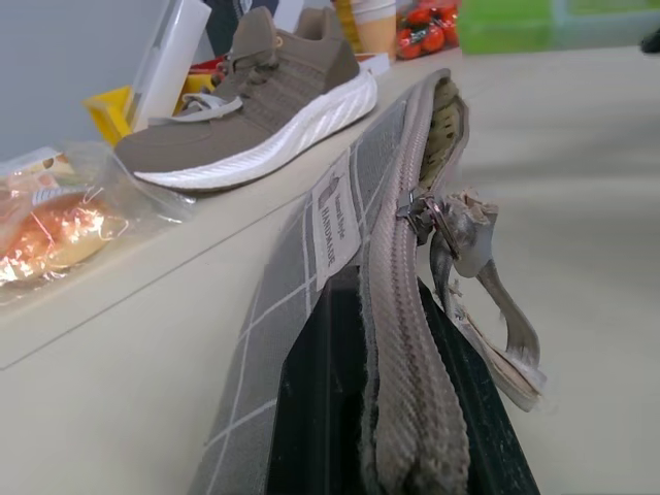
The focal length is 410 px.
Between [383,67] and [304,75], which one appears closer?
[304,75]

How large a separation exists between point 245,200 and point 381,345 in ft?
0.90

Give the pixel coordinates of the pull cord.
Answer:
[479, 278]

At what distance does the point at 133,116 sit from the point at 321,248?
1.371ft

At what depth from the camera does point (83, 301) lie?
24.9 centimetres

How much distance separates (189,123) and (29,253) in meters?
0.15

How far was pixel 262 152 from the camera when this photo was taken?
1.127 ft

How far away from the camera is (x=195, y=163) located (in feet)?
1.07

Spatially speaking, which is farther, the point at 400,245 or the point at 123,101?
the point at 123,101

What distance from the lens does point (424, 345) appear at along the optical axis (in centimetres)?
6.0

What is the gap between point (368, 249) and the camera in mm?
74

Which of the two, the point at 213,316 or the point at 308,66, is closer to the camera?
the point at 213,316

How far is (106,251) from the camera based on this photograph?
294mm

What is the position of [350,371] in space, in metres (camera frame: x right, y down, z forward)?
(0.003, 0.019, 0.063)

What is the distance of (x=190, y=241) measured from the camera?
28.3cm

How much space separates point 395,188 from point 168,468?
0.12 m

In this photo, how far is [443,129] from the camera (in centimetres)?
11.8

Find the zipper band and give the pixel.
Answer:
[397, 341]

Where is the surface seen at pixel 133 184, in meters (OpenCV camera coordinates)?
(-0.153, -0.052, 0.319)
